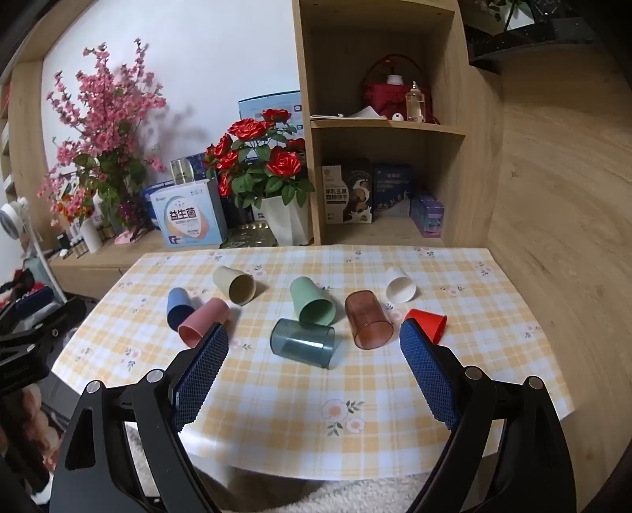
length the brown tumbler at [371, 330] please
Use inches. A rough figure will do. 4 inches.
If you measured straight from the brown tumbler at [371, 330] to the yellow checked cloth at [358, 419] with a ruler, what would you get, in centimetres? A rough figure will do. 15 centimetres.
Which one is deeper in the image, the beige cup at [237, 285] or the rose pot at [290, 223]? The rose pot.
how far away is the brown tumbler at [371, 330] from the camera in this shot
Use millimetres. 381 millimetres.
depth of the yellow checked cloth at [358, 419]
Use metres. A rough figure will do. 0.29 metres.
